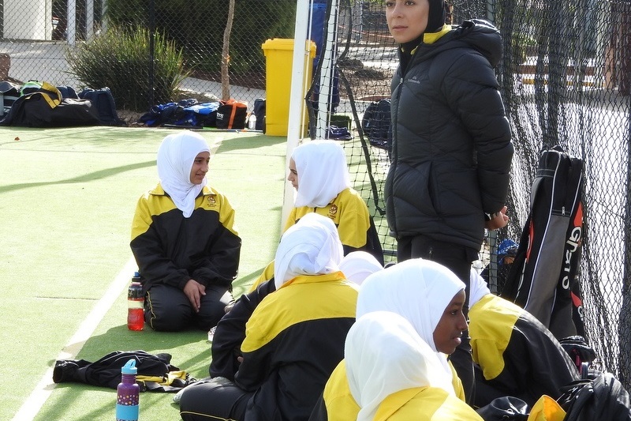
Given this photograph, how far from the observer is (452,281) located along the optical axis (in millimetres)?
4877

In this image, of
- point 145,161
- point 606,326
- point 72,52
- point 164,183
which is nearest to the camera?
point 606,326

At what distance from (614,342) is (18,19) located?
120 ft

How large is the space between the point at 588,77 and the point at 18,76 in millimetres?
29067

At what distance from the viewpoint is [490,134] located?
674cm

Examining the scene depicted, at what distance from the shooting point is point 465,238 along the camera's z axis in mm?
6970

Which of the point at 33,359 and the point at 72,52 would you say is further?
the point at 72,52

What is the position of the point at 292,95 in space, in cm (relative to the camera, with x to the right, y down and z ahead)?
(-19, -94, 1322)

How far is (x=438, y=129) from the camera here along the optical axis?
6886 mm

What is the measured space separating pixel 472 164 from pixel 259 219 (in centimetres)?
842

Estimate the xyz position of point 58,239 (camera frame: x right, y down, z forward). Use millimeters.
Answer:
(-2158, 245, 13543)

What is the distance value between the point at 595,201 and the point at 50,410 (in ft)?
10.6

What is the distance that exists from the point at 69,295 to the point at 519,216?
3.14 m

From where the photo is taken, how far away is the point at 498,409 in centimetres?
571

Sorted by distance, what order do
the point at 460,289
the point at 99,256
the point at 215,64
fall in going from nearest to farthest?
the point at 460,289 → the point at 99,256 → the point at 215,64

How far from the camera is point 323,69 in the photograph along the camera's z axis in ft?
45.6

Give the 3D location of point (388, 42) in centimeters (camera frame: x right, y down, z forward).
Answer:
(69, -160, 1533)

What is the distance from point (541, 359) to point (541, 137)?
138 inches

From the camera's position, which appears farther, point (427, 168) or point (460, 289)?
point (427, 168)

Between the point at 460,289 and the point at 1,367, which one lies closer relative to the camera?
the point at 460,289

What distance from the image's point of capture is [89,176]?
738 inches

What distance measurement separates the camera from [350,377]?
169 inches

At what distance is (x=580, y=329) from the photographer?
8.32 m
